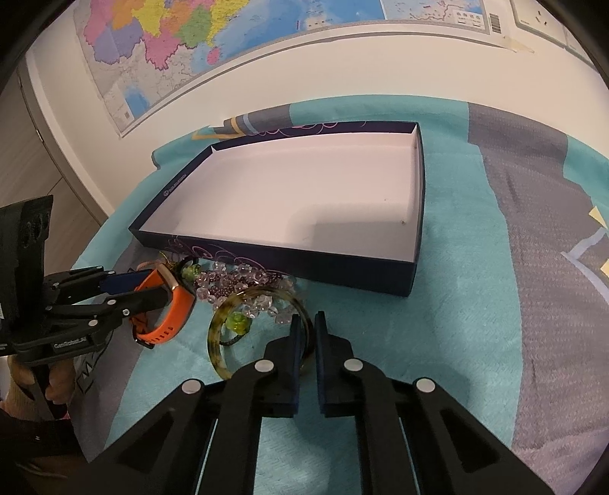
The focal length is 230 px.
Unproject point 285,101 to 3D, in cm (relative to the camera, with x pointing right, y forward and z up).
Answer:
(-3.2, 30.4, 25.5)

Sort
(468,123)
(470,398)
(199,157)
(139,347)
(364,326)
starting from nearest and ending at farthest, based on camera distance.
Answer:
(470,398)
(364,326)
(139,347)
(468,123)
(199,157)

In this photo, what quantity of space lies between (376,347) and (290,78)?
0.360 meters

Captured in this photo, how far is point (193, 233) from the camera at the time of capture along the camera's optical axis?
0.713 ft

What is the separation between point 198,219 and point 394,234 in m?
0.196

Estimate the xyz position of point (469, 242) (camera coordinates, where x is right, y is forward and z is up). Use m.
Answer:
(0.111, 0.130, 0.014)

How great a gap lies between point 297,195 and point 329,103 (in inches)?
7.13

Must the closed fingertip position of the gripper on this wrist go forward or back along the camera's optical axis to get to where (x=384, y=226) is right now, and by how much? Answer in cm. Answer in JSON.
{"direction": "forward", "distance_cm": 2.8}

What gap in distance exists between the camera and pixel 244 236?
0.629ft

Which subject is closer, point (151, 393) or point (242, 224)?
point (151, 393)

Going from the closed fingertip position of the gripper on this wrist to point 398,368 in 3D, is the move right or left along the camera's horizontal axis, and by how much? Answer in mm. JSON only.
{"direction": "right", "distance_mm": 45}

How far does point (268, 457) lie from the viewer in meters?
0.086

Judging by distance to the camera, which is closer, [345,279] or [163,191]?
[345,279]

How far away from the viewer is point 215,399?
6.4cm

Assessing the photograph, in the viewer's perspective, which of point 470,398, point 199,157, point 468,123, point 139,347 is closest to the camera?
point 470,398

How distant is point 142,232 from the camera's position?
0.668ft

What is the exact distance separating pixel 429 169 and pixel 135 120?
2.291 ft

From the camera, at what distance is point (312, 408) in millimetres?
99

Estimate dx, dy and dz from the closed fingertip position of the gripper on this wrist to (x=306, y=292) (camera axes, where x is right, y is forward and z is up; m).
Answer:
(0.000, 0.014, 0.019)

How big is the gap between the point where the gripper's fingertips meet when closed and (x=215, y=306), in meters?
0.066

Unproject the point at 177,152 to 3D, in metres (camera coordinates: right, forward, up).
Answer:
(-0.297, 0.440, 0.257)

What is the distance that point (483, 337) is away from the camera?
0.093 meters

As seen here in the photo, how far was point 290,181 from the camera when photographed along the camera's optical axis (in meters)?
0.223

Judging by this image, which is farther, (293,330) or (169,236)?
(169,236)

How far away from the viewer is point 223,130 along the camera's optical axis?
0.362m

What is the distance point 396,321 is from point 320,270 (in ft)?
0.168

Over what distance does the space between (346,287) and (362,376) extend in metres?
0.072
